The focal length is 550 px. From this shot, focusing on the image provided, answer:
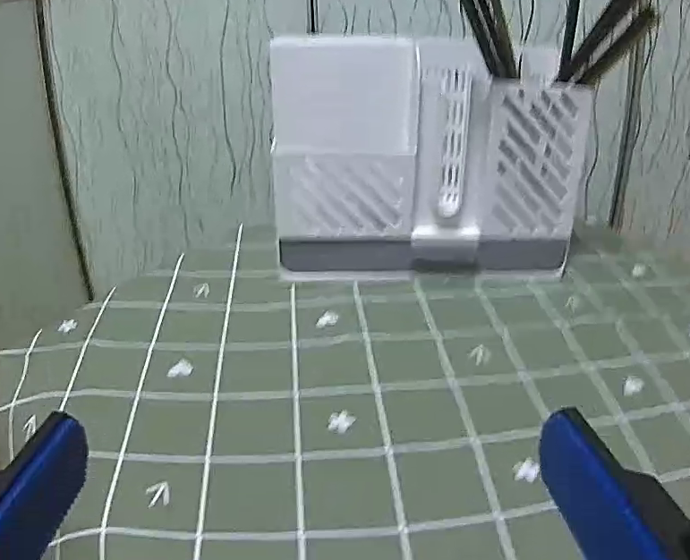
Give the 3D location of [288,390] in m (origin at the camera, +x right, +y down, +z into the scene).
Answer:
(-0.034, 0.067, 0.330)

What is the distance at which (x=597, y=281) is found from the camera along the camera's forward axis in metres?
0.447

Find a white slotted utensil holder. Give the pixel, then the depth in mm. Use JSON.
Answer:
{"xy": [423, 164], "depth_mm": 397}

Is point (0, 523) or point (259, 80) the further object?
point (259, 80)

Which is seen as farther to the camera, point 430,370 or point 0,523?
point 430,370

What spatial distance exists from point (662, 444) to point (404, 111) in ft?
0.927

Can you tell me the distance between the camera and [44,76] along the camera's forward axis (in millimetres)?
772

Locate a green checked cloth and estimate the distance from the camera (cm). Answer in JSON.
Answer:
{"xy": [356, 419], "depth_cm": 30.9}

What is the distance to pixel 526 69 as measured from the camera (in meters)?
0.428

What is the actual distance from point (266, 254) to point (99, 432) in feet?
0.771

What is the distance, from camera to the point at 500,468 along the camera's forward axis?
277mm

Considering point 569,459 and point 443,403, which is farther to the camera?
point 443,403

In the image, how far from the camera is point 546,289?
1.418 ft

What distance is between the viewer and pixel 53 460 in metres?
0.088

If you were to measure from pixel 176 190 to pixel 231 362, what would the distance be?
574 millimetres

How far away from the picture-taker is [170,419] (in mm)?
305

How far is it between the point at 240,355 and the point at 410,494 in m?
0.151

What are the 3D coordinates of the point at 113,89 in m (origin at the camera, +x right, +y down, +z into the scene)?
(-0.362, -0.300, 0.776)

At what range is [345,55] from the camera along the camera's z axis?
369 millimetres
